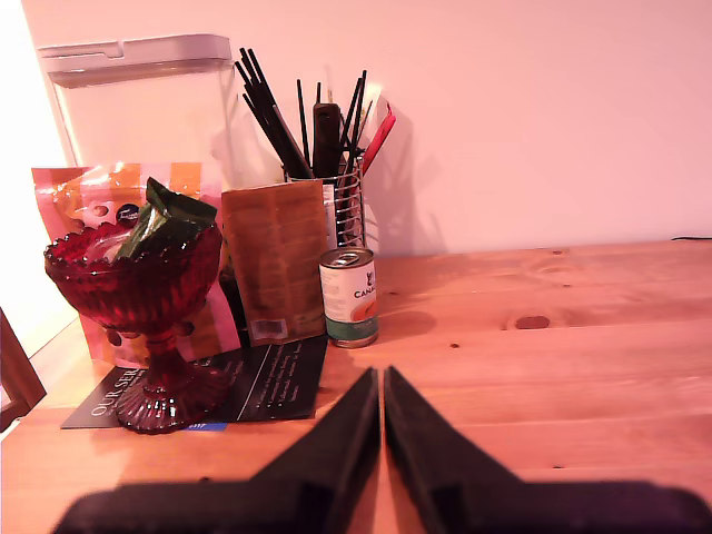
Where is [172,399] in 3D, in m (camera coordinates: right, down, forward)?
(-0.165, 0.104, 0.428)

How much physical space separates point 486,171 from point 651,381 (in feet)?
1.18

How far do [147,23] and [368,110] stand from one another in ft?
0.99

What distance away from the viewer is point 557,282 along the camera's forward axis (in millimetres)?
673

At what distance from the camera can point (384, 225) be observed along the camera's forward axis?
0.74 meters

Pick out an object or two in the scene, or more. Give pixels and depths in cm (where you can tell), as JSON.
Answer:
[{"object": "brown packet", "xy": [276, 260], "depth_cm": 49.3}, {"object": "small can", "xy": [347, 296], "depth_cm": 48.6}, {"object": "red glass bowl", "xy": [132, 292]}]

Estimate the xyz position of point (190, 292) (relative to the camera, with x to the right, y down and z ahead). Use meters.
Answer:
(-0.136, 0.012, 0.385)

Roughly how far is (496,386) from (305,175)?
294 millimetres

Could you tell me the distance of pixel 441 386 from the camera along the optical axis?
1.505 ft

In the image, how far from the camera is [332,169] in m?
0.58

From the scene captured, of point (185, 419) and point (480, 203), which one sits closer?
point (185, 419)

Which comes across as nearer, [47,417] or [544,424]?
[544,424]

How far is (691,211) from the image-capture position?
0.70 meters

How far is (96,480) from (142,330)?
0.380 feet

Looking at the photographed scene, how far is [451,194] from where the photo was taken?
71.5 centimetres

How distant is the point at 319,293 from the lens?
1.691 feet

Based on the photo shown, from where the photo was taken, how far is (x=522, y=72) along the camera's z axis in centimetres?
65.0

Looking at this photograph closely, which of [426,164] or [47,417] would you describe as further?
[426,164]
